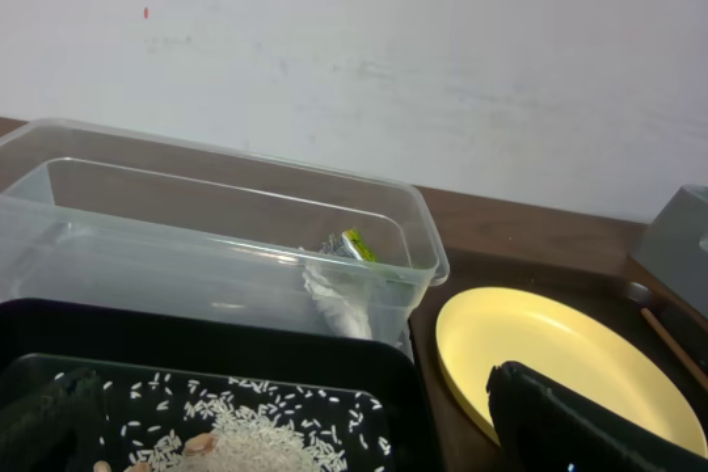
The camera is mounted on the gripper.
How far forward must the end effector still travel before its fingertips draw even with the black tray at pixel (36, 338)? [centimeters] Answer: 14.2 centimeters
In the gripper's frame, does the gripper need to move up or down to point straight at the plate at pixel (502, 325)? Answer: down
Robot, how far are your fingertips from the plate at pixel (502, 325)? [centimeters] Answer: 33.9 centimeters
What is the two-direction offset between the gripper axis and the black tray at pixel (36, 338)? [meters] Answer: 0.164 meters left, 0.105 meters down
